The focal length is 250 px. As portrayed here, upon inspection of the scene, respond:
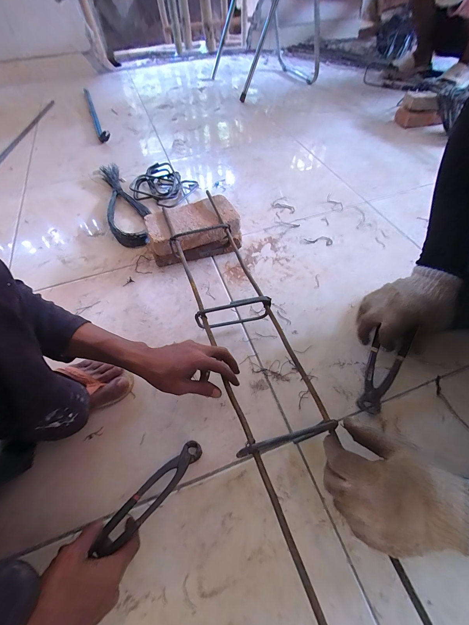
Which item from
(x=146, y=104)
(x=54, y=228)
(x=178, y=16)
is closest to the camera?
(x=54, y=228)

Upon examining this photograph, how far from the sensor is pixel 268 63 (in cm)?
129.6

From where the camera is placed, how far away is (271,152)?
903 mm

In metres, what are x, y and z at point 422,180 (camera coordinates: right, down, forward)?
(0.583, -0.407, 0.781)

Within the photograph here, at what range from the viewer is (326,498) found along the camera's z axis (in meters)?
0.36

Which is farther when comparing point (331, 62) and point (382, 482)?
point (331, 62)

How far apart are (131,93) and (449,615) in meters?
1.77

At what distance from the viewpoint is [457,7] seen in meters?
0.98

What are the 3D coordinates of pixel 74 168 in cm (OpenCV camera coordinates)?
(-54.2, -48.7, 85.1)

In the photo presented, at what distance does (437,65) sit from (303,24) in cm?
67.3

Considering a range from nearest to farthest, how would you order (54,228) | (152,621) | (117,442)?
(152,621) → (117,442) → (54,228)

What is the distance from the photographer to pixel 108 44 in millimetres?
1903

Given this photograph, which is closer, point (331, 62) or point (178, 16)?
point (331, 62)

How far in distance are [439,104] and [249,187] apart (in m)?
0.84

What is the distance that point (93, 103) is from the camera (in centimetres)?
108.9

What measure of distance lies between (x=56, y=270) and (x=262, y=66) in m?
1.49

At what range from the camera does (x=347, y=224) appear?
2.291ft

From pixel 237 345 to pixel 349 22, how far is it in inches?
88.80

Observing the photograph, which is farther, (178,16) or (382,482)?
(178,16)

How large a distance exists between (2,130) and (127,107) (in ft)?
1.67

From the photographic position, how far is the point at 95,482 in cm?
38.0

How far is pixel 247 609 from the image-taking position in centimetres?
30.7

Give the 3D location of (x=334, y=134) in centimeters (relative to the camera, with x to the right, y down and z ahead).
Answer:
(40.4, -71.5, 101.4)
